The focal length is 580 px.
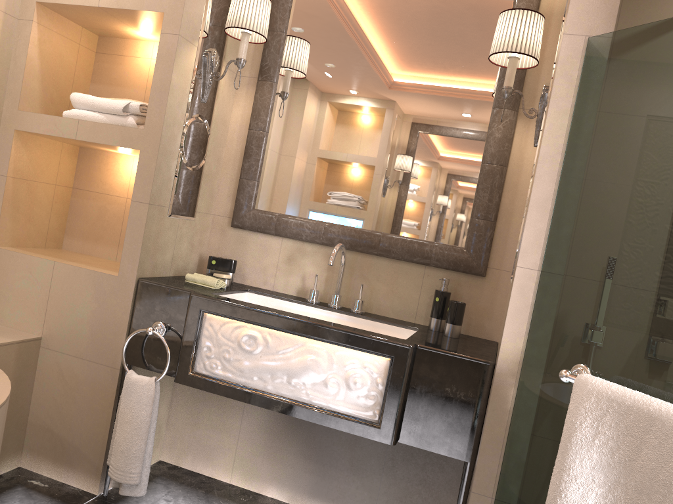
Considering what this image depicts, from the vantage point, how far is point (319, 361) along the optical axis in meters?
1.96

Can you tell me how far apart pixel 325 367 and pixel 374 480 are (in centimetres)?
69

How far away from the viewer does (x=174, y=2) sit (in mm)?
2173

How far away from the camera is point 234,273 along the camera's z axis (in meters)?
2.55

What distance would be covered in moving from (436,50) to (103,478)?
2.14 m

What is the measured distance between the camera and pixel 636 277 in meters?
3.71

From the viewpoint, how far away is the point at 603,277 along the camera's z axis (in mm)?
3719

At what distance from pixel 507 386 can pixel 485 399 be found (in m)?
0.28

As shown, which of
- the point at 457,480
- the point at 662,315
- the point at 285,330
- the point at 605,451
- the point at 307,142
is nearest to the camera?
the point at 605,451

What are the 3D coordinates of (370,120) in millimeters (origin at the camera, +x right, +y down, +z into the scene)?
(142, -553, 2446)

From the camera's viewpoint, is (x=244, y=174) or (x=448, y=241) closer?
(x=448, y=241)

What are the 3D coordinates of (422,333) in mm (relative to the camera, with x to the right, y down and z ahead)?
(315, 301, 2142)

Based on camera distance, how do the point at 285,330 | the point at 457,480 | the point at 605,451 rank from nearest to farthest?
the point at 605,451, the point at 285,330, the point at 457,480

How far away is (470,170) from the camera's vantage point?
2.33 m

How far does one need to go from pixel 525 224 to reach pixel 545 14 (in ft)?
3.76

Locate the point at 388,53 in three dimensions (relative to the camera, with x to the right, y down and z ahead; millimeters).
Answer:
(218, -828, 2427)

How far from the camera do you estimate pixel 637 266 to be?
12.2 ft

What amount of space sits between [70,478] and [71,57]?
1780 mm

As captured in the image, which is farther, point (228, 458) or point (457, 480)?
point (228, 458)

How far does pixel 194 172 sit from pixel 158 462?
130 centimetres

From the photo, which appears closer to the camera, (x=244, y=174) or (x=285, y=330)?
(x=285, y=330)

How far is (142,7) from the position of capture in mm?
2213

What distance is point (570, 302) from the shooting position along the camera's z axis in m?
3.72
